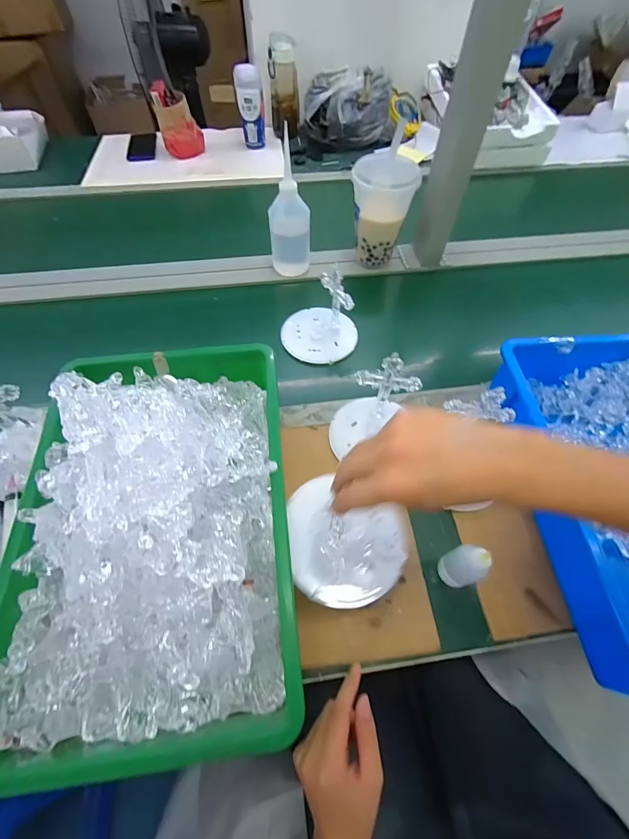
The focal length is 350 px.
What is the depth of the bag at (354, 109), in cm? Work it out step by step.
Edge pixels: (302, 125), (394, 125)
Real size ≈ 25.1 cm
Size in the image = 394 − 302 = 92 px
Depth = focal length × real size ÷ size in the image = 350 × 25.1 ÷ 92 = 95.5 cm
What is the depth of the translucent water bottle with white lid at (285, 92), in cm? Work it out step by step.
Edge pixels: (281, 33), (290, 138)
Real size ≈ 28.3 cm
Size in the image = √((290 − 281)² + (138 − 33)²) = 105 px
Depth = focal length × real size ÷ size in the image = 350 × 28.3 ÷ 105 = 94.3 cm
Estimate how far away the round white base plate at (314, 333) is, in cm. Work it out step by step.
Edge pixels: (280, 336), (358, 336)
Real size ≈ 13.5 cm
Size in the image = 358 − 280 = 78 px
Depth = focal length × real size ÷ size in the image = 350 × 13.5 ÷ 78 = 60.6 cm
